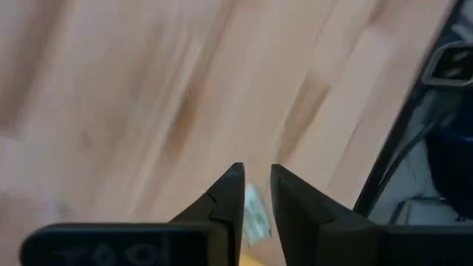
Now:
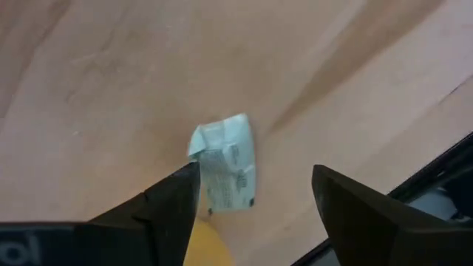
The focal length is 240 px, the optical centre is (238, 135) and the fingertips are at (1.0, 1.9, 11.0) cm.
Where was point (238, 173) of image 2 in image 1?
[257, 214]
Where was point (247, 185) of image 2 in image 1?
[264, 221]
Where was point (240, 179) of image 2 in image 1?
[259, 218]
